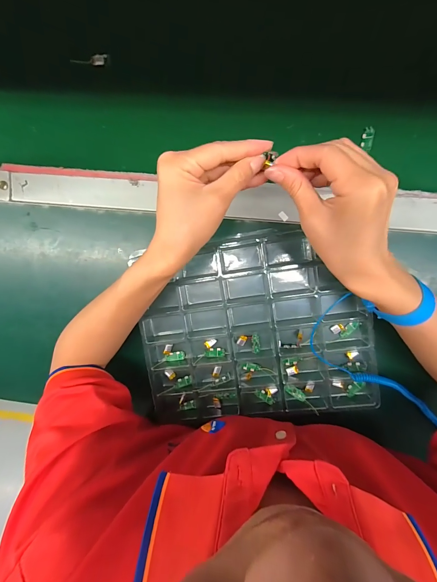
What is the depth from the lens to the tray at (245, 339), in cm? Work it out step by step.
Edge pixels: (139, 327), (373, 327)
Real size across the line of sight ~ 30.9 cm
Size in pixels = 373 - 139 = 234 px
Focal length ~ 280 px
Distance from the camera = focal length * real size / size in pixels = 280 * 30.9 / 234 = 37.0 cm
